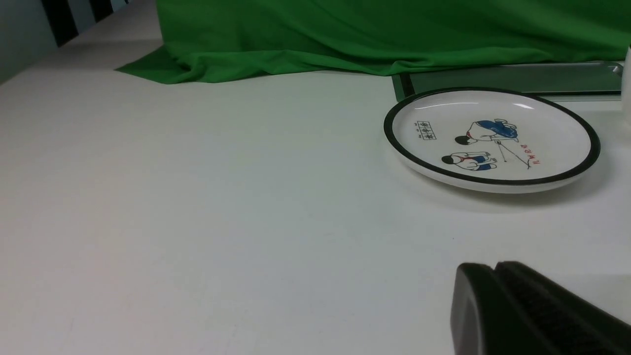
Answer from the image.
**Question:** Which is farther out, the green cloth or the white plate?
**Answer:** The green cloth.

